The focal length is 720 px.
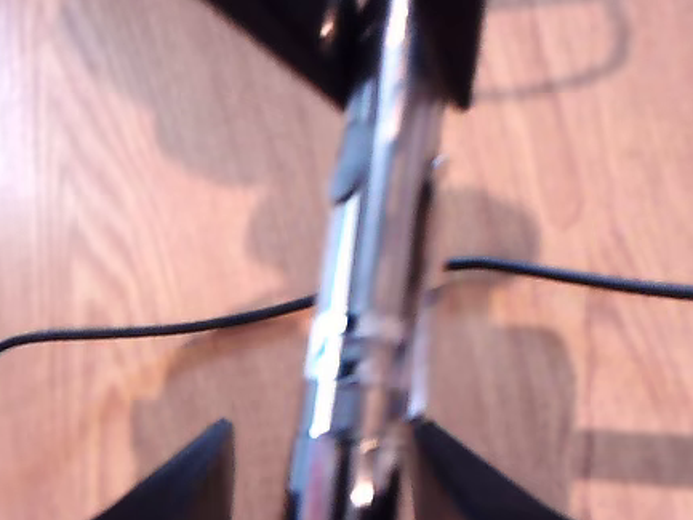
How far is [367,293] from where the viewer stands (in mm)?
104

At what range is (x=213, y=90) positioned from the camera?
0.284 m

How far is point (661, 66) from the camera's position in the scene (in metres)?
0.228

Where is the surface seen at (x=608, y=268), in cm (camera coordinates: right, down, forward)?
(8.0, 0.3, 22.7)

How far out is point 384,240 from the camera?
4.15 inches

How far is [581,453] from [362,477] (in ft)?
0.486

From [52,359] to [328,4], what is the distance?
0.237 meters

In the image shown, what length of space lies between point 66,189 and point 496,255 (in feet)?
0.603

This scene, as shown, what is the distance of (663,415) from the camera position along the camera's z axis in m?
0.217

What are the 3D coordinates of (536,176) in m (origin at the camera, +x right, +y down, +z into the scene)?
(0.061, -0.027, 0.237)

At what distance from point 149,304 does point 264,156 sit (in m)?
0.076

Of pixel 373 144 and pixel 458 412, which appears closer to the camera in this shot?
pixel 373 144

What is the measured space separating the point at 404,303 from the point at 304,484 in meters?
0.029

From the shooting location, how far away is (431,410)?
24.1 cm

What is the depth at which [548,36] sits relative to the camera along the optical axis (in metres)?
0.241

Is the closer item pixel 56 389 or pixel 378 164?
pixel 378 164

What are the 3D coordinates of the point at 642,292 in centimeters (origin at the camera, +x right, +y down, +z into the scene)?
(8.8, 1.0, 22.2)

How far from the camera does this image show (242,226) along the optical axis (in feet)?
0.897

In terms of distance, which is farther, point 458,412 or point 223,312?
point 223,312

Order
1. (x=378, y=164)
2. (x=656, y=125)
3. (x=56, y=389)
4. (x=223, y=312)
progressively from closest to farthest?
(x=378, y=164)
(x=656, y=125)
(x=223, y=312)
(x=56, y=389)

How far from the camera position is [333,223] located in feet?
0.364

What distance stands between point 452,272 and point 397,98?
0.455ft

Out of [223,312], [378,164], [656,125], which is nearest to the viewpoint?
[378,164]
